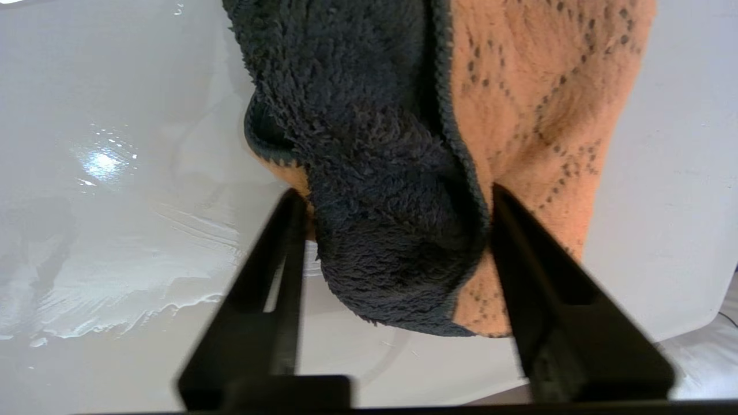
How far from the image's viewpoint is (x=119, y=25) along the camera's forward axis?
0.089 metres

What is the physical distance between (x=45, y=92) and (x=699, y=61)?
0.660 ft

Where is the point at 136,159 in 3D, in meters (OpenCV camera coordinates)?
(-0.068, -0.015, 0.108)

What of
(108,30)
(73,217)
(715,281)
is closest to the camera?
(108,30)

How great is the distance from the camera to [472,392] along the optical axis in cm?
20.6

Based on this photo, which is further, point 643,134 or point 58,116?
point 643,134

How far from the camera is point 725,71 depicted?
0.424 feet

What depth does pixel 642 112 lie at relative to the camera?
5.23 inches

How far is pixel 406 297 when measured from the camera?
0.107 metres

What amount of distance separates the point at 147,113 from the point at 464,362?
0.179 meters

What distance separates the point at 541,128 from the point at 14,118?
0.142 meters

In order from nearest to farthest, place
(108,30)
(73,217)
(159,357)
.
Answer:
(108,30) < (73,217) < (159,357)

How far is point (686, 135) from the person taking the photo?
0.142 m

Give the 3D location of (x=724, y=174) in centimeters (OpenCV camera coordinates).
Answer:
(15.2, -1.5, 15.6)

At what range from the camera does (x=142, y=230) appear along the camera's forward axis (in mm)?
120

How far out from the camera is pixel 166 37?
0.093m

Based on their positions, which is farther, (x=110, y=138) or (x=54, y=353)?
(x=54, y=353)

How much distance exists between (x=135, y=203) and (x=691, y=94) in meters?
0.195

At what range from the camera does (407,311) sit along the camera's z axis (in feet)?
0.366

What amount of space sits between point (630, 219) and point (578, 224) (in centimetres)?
6.4

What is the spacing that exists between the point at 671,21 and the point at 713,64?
28mm

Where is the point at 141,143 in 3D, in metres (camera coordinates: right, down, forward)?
(-0.066, -0.019, 0.105)

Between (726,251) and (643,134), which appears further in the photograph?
(726,251)
